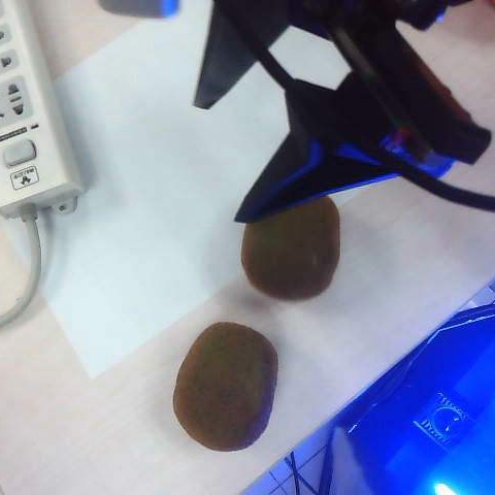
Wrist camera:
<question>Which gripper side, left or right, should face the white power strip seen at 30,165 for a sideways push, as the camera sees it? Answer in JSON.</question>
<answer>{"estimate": "left"}</answer>
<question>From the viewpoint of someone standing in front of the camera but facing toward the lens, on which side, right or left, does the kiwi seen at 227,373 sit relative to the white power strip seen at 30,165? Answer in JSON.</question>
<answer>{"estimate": "left"}</answer>
